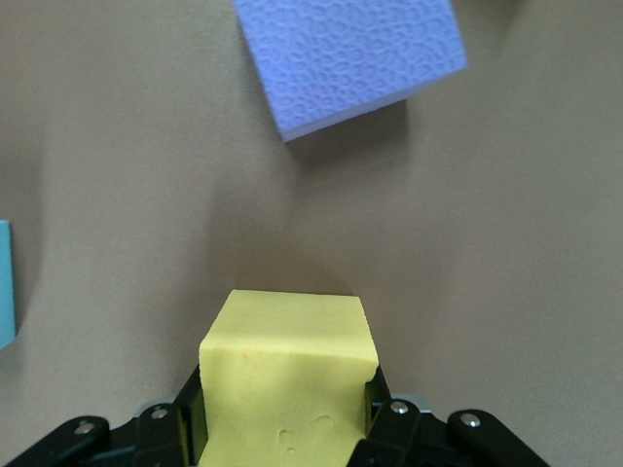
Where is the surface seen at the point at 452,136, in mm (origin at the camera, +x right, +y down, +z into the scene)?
(64, -45, 173)

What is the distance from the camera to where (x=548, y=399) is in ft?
0.67

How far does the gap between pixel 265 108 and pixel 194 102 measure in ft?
0.10

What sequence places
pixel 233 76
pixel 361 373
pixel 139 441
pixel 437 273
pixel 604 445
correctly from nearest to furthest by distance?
pixel 139 441 → pixel 361 373 → pixel 233 76 → pixel 437 273 → pixel 604 445

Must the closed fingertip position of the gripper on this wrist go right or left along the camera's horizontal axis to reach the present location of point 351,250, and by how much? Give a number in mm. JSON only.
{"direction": "right", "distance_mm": 29}

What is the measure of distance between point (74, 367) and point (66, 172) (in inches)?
3.76

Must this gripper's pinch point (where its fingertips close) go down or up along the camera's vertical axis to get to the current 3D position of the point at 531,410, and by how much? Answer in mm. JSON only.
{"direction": "down", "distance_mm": 36}

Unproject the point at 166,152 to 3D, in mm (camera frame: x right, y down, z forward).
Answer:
(-66, -37, 168)

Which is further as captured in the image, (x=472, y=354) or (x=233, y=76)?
(x=472, y=354)

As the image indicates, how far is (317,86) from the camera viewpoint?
0.11 meters

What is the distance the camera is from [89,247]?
175 mm

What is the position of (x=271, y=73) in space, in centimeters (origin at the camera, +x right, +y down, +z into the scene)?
(-1.2, -4.7, 11.0)

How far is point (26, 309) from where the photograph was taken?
7.03 inches

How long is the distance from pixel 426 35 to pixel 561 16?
10.2 centimetres

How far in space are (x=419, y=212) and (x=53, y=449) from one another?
0.518 ft

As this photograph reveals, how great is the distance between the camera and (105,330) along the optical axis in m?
0.18

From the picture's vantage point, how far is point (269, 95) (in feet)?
0.36

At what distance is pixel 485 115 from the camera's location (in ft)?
0.56

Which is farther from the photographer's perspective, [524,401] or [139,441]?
[524,401]

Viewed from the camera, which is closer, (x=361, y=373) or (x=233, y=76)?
(x=361, y=373)

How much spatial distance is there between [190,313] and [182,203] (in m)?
0.05

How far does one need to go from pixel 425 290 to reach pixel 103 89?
0.573ft

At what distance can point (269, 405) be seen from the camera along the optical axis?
124 mm

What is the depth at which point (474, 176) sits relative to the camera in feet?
0.58

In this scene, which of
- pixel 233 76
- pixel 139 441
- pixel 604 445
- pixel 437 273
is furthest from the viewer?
pixel 604 445

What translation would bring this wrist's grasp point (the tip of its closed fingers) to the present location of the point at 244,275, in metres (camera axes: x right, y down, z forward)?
(-0.022, -0.040, 0.017)

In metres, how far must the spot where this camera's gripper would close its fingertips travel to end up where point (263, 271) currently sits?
0.05
